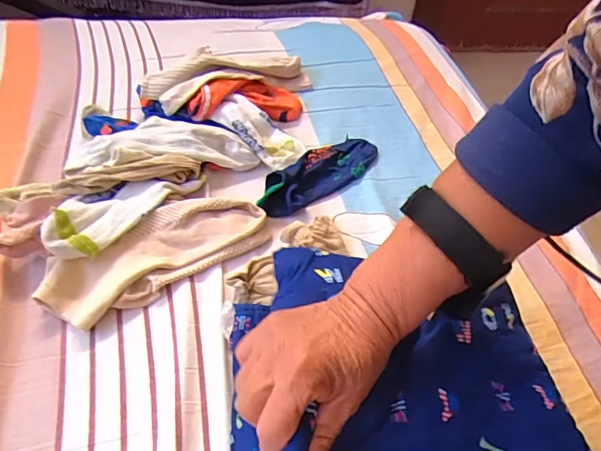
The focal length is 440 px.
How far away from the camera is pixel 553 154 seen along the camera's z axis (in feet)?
0.779

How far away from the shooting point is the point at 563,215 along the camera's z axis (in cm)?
25.7

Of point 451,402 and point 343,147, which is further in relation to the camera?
point 343,147

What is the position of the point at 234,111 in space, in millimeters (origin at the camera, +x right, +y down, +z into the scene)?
(-83, -142, 553)

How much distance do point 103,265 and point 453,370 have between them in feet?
1.081

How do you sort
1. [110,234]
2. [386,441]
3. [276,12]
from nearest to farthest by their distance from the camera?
[386,441]
[110,234]
[276,12]

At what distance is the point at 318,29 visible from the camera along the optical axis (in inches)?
30.90

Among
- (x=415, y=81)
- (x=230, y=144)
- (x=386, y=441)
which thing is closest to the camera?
(x=386, y=441)

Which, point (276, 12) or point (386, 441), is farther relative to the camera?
point (276, 12)

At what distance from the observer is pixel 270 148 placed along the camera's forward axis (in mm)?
546

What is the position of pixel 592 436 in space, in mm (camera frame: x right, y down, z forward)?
(247, 178, 374)

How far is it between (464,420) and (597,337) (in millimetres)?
221

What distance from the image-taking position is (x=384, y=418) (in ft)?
0.942

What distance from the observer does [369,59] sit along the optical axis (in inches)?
28.64

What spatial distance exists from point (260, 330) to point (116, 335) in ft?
0.619

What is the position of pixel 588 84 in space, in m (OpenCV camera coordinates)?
(0.150, -0.073, 0.230)

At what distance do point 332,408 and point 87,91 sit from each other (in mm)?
571

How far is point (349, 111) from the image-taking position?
64.4 cm

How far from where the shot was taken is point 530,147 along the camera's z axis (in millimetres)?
241

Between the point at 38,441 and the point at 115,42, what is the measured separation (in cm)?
61.9

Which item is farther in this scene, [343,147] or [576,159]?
[343,147]

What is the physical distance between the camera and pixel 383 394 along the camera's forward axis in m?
0.299

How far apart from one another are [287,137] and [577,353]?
393 millimetres
